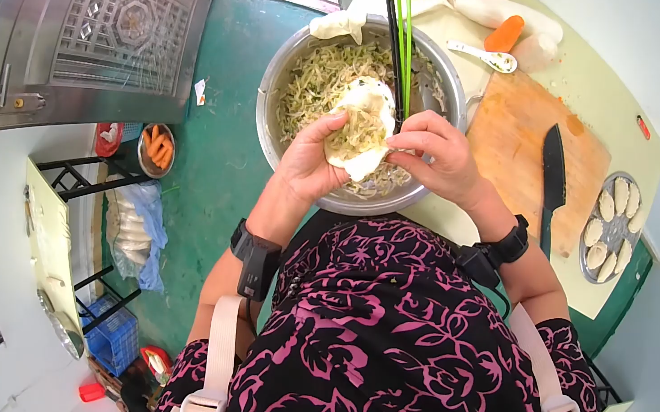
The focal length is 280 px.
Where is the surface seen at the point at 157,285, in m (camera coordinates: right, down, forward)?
(-1.179, 0.543, 1.565)

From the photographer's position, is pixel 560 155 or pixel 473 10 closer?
pixel 473 10

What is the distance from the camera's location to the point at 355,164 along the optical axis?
267 millimetres

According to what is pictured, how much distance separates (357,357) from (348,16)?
44.3 cm

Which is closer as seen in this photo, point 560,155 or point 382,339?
point 382,339

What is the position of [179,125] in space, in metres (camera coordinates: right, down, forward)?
(-0.808, -0.426, 1.279)

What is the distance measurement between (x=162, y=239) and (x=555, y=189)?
1.786 m

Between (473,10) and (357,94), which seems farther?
(473,10)

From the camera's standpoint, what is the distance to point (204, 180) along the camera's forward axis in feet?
4.397

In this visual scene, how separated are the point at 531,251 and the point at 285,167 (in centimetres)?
30.4

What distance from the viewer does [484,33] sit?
1.353 feet

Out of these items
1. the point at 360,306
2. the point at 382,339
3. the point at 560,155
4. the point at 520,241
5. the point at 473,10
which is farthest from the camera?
the point at 560,155

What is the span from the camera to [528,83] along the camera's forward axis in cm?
40.3

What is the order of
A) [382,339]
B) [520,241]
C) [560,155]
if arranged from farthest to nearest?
[560,155], [520,241], [382,339]

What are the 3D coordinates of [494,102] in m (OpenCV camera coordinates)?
(0.305, -0.193, 0.423)

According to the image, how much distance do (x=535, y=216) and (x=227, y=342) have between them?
1.893ft

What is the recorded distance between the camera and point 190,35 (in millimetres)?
1069

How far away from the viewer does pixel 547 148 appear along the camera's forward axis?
1.369 ft

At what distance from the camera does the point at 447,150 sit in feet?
0.748

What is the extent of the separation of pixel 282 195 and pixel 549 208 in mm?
523

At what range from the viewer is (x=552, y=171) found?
424mm

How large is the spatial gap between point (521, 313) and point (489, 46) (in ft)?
1.530

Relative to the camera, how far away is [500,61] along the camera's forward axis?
39.7 cm
